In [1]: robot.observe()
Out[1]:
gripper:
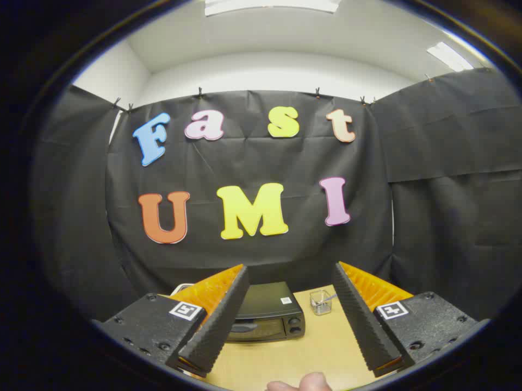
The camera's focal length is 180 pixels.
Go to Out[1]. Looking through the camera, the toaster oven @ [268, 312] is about 42.5 cm away.
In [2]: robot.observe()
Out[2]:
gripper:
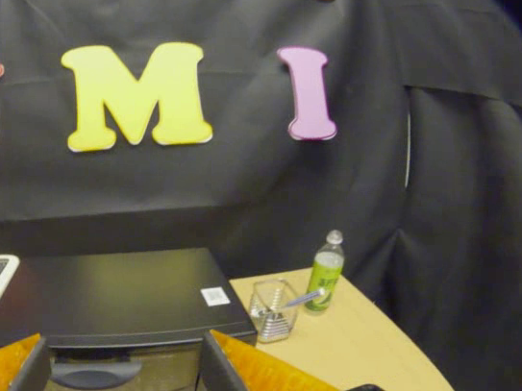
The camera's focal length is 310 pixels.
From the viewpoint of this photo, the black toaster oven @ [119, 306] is 32.8 cm away.
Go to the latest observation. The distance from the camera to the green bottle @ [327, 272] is 60.0 cm.
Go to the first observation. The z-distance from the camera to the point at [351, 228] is 89.8 cm.
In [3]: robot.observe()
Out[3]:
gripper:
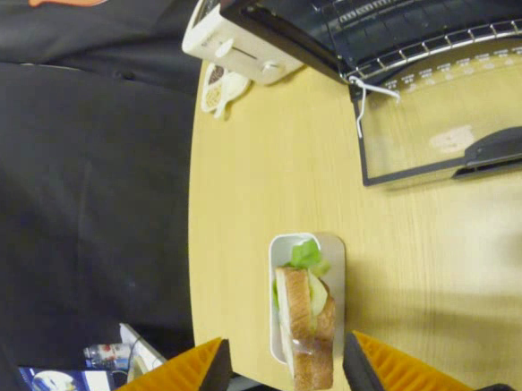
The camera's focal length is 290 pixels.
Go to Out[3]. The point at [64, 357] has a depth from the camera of 70.1 cm.
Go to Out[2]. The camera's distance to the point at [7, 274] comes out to 36.9 cm.
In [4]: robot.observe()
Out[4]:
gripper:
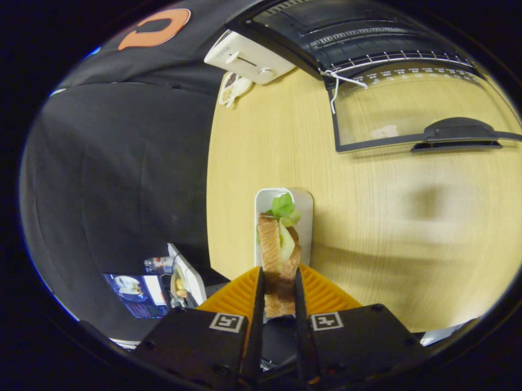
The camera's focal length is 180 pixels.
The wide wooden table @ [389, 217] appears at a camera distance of 15.4 cm.
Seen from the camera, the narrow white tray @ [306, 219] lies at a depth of 20.9 cm.
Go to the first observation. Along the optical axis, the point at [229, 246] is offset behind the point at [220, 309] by 75.0 cm.
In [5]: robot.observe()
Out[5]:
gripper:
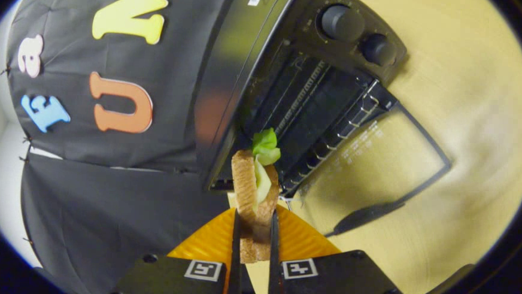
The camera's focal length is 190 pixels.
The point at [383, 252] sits 19.8 cm from the camera.
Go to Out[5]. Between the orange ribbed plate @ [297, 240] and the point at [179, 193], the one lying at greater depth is the point at [179, 193].
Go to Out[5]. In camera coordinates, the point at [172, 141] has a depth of 77.9 cm.
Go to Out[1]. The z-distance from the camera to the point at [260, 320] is 38.6 cm.
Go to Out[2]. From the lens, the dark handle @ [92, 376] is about 23.5 cm away.
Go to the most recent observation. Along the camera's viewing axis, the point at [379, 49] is 14.0 cm out.
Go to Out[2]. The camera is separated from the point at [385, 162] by 99.2 cm.
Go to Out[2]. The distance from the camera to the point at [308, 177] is 87.0 cm.
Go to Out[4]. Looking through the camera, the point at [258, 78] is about 28.2 cm away.
